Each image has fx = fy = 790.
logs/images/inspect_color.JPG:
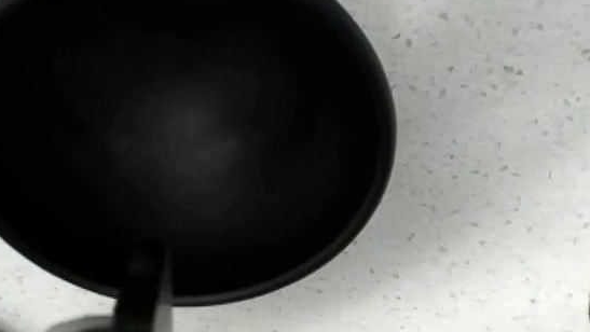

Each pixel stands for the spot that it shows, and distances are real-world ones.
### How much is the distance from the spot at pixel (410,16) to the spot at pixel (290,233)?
About 8.1 cm

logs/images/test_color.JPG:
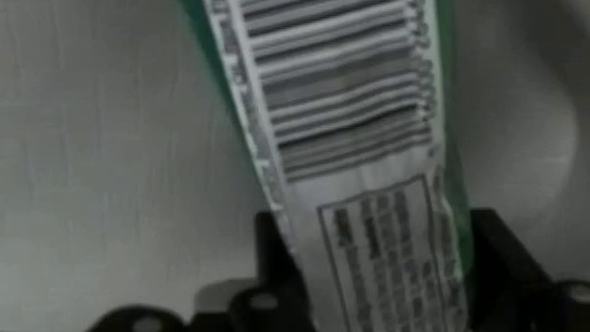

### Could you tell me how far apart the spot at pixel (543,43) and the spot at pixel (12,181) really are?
About 12.0 cm

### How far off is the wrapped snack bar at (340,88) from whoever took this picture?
About 12.2 cm

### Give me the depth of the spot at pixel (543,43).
About 16.4 cm

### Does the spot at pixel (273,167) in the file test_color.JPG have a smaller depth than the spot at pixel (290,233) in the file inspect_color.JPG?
Yes

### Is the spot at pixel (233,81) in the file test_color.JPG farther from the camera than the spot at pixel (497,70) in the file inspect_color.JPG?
No

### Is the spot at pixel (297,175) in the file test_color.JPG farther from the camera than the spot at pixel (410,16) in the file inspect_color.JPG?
No

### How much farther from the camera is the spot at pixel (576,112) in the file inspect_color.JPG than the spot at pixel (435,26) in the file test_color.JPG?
16.9 cm

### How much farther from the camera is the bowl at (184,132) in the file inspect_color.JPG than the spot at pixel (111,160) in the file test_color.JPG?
8.6 cm

